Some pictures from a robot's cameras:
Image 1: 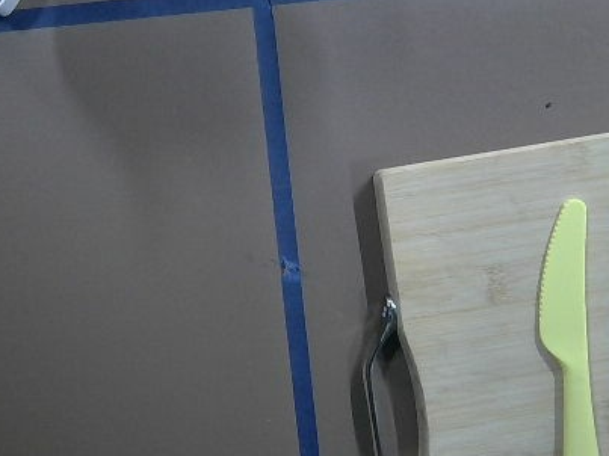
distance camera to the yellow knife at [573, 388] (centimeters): 35.1
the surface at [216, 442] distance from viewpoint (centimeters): 35.0
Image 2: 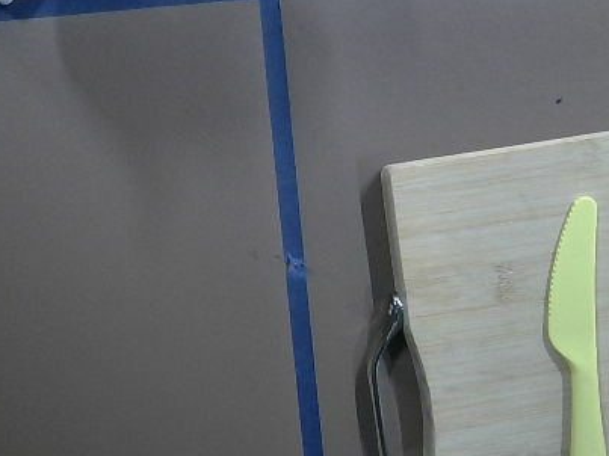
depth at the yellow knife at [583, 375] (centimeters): 34.6
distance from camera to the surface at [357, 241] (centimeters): 34.7
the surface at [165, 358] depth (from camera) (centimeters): 34.1
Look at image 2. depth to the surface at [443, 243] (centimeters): 33.8
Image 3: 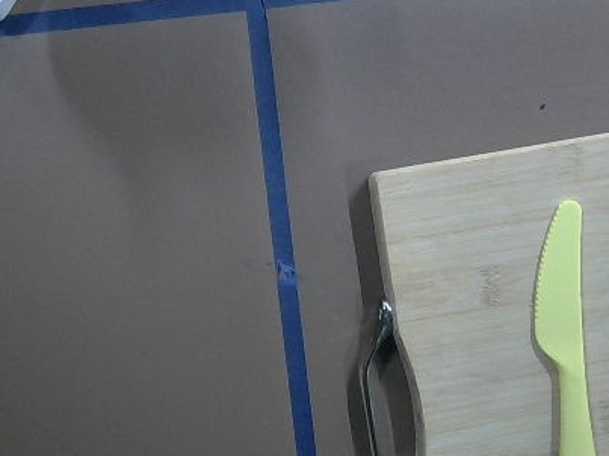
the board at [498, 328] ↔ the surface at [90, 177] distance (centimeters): 21.3
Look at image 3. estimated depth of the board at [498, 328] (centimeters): 34.8
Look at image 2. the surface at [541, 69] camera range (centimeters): 35.2
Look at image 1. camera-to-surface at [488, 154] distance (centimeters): 34.4
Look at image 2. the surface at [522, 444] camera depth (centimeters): 34.7
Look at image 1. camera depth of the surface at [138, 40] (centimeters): 33.9
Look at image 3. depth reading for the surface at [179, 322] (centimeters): 34.6
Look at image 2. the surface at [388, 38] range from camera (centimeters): 34.4
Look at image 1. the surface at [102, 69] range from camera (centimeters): 33.8
